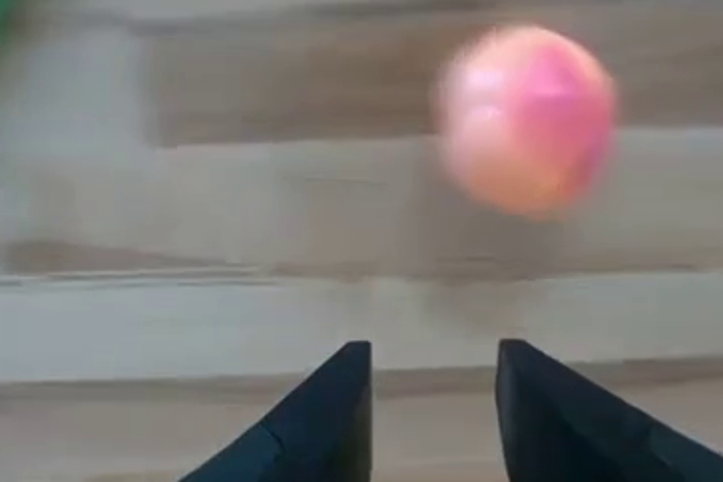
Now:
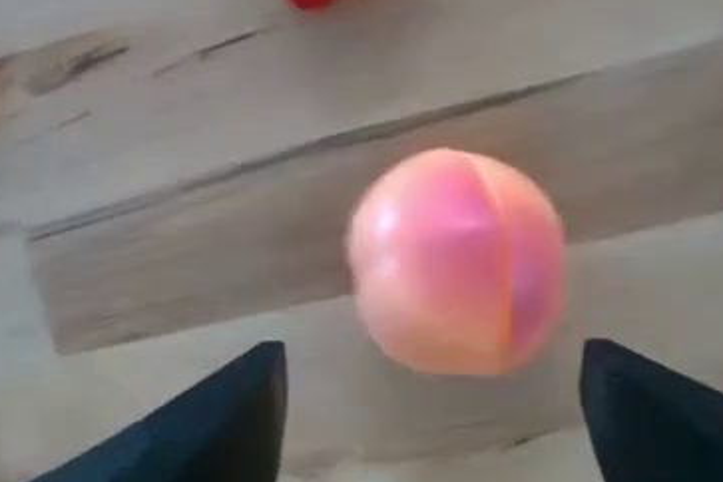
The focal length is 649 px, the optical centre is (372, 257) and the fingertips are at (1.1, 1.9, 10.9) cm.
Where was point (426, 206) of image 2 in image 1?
[523, 70]
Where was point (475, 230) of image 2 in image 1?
[563, 97]
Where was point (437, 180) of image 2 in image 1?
[532, 50]
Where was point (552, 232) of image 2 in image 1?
[610, 111]
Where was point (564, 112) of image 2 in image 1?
[617, 17]
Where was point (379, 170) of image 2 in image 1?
[465, 33]
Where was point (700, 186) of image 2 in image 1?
[701, 99]
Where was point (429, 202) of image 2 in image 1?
[525, 67]
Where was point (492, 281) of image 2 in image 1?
[569, 139]
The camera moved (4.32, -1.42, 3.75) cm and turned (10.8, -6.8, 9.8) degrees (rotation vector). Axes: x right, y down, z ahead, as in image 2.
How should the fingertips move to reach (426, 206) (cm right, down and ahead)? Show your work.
In image 1: (523, 70)
Lens distortion: small
With the camera's turn undone = (523, 70) rotated by (-10.8, 6.8, -9.8) degrees = (575, 164)
Parallax in x = 575 - 426 = 149 px
Pixels from centre = 575 - 372 = 203 px
Depth = (focal length · move right - pixels from centre · move ahead) / parallax = (649 · 4.32 - 203 · 3.75) / 149 = (2803.68 - 761.25) / 149 = 2042.43 / 149 = 13.7 cm
Right of the camera = (x - centre x) · depth / focal length = (426 - 372) · 13.7 / 649 = 1.1 cm
Down from the camera = (y - centre y) · depth / focal length = (206 - 257) · 13.7 / 649 = -1.1 cm
From the fingertips = (right, down, depth) - fingertips = (1.1, -1.1, 13.7) - (1.1, 1.9, 10.9) = (0.0, -3.0, 2.8) cm
Between the fingers? no
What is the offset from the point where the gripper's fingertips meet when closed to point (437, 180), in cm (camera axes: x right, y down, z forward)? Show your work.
In image 1: (532, 50)
Lens distortion: small
With the camera's turn undone = (532, 50) rotated by (-10.8, 6.8, -9.8) degrees = (580, 144)
Parallax in x = 580 - 437 = 143 px
Pixels from centre = 580 - 372 = 208 px
Depth = (focal length · move right - pixels from centre · move ahead) / parallax = (649 · 4.32 - 208 · 3.75) / 143 = (2803.68 - 780) / 143 = 2023.68 / 143 = 14.2 cm
Right of the camera = (x - centre x) · depth / focal length = (437 - 372) · 14.2 / 649 = 1.4 cm
Down from the camera = (y - centre y) · depth / focal length = (180 - 257) · 14.2 / 649 = -1.7 cm
From the fingertips = (right, down, depth) - fingertips = (1.4, -1.7, 14.2) - (1.1, 1.9, 10.9) = (0.3, -3.6, 3.3) cm
Between the fingers? no
